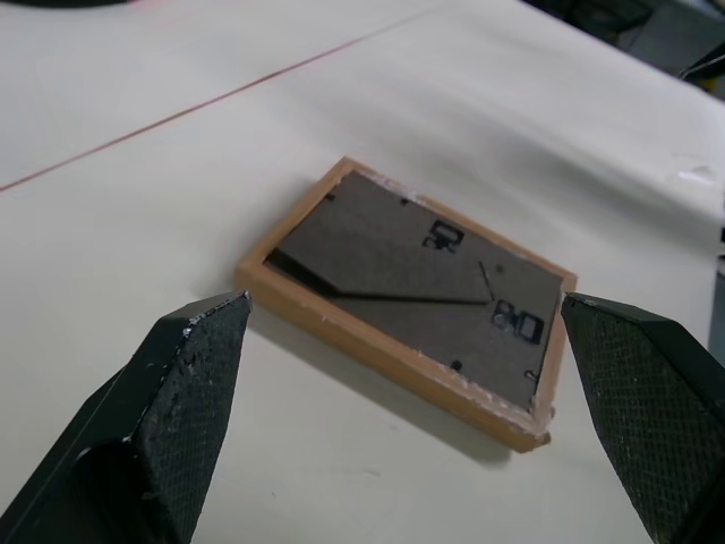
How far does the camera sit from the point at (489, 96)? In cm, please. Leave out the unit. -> 44.1
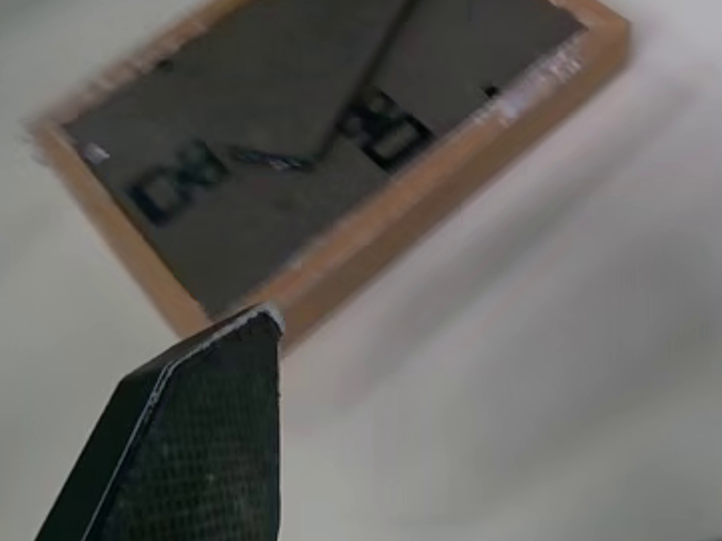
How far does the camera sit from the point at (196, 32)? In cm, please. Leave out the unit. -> 26.0
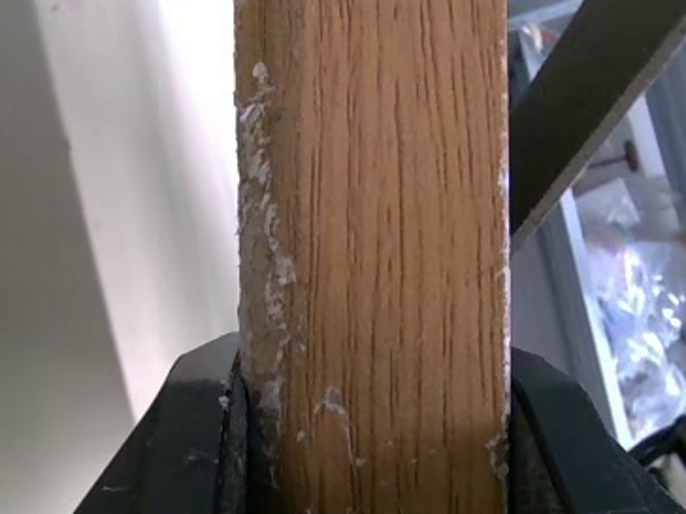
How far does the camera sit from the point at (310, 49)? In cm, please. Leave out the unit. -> 7.2
